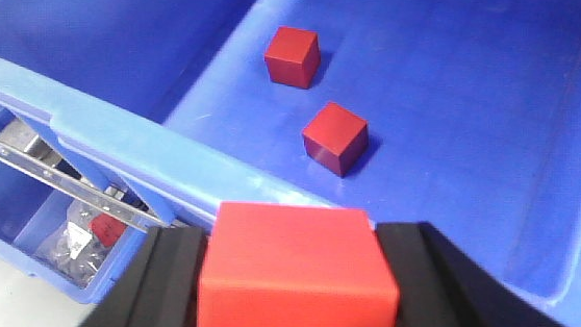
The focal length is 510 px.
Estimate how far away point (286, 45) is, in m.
0.432
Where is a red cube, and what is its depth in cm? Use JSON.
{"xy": [298, 286], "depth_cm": 8.4}
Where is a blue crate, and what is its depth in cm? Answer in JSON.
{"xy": [111, 131], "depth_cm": 23.7}
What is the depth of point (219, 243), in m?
0.096
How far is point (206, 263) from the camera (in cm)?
8.9
